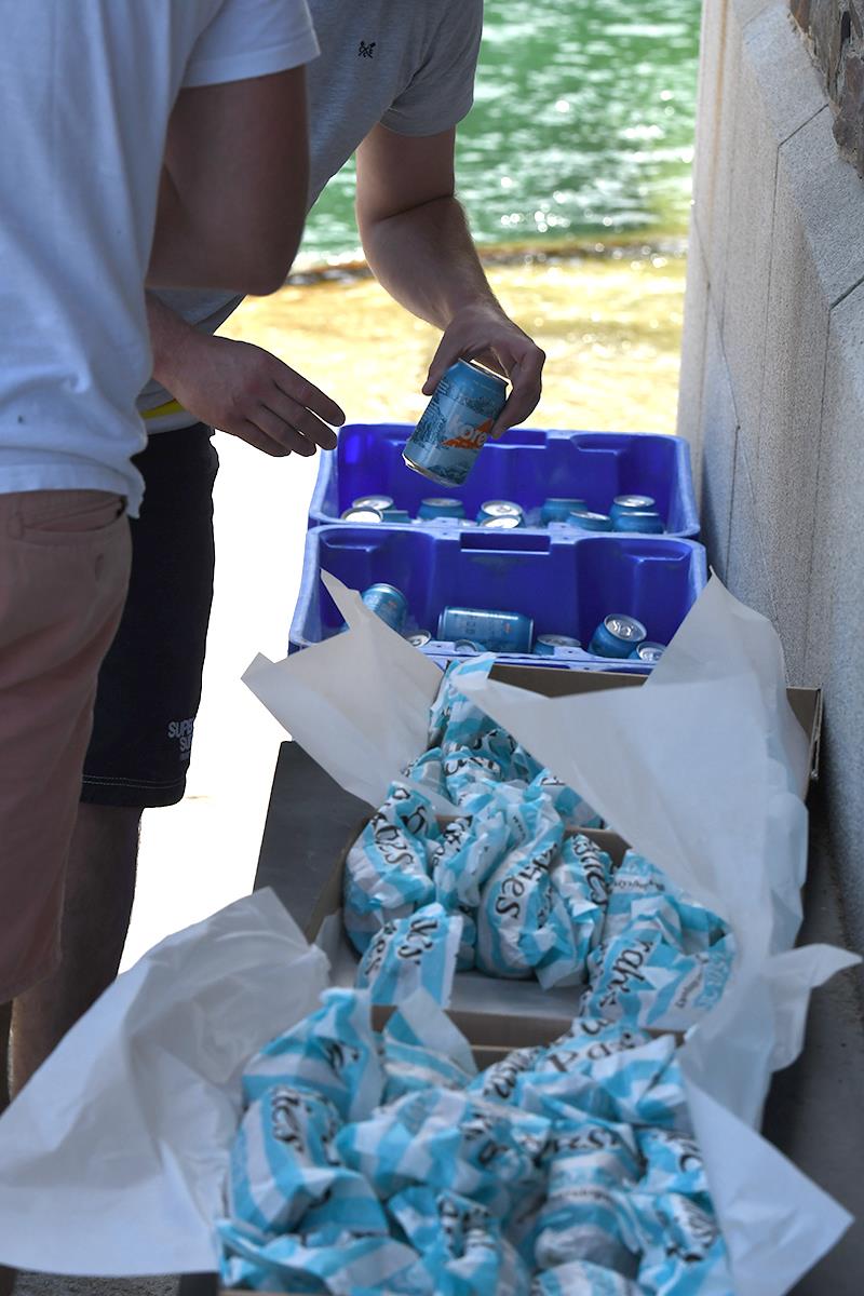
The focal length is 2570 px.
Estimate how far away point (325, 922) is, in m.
1.99
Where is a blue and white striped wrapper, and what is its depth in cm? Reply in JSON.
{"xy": [447, 1146], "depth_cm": 167.9}
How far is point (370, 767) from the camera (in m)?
2.17
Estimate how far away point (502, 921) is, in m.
1.98
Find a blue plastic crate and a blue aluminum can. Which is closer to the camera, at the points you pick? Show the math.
Blue plastic crate: at (504, 581), depth: about 307.2 cm
Blue aluminum can: at (456, 423), depth: about 238.5 cm
Comparison: 238.5 < 307.2
Closer to the camera: blue aluminum can
